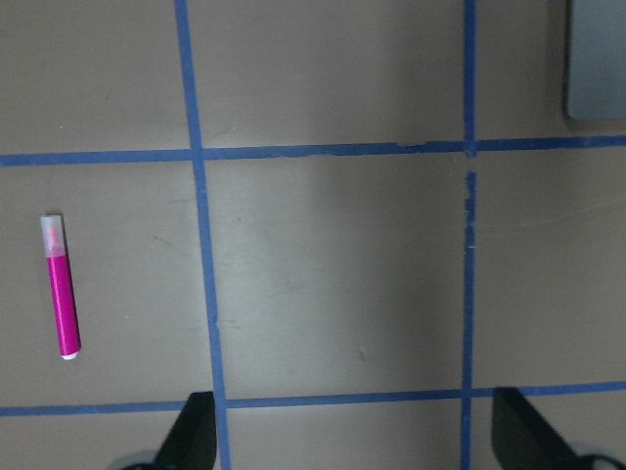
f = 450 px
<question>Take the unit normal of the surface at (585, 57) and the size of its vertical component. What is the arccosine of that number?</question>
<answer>1°.</answer>
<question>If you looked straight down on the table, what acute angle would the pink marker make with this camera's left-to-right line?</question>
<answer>87°.</answer>
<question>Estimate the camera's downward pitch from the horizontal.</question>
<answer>79°.</answer>
